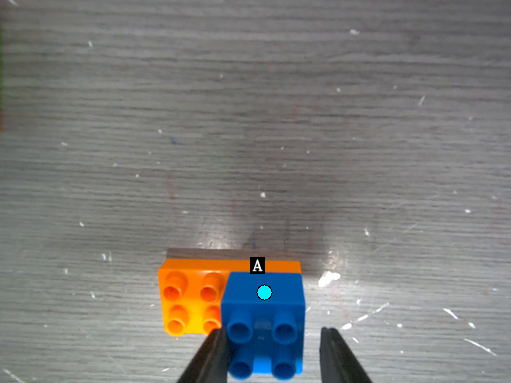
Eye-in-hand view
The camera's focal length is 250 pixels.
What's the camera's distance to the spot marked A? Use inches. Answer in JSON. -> {"answer_in": 3.6}
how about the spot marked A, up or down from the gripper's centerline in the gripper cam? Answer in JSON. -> {"answer": "up"}
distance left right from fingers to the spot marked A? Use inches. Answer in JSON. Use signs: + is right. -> {"right_in": -0.3}
